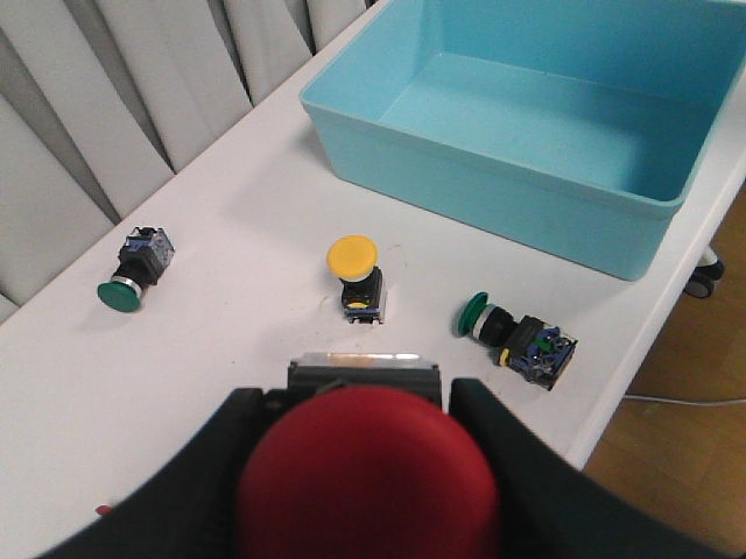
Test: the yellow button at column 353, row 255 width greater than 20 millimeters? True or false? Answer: True
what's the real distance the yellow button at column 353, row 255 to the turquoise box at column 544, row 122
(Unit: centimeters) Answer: Approximately 26.5 centimeters
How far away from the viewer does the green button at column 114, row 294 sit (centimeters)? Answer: Approximately 48.3 centimeters
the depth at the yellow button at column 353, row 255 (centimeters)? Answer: Approximately 40.9 centimeters
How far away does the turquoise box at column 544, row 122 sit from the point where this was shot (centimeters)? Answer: Approximately 55.5 centimeters
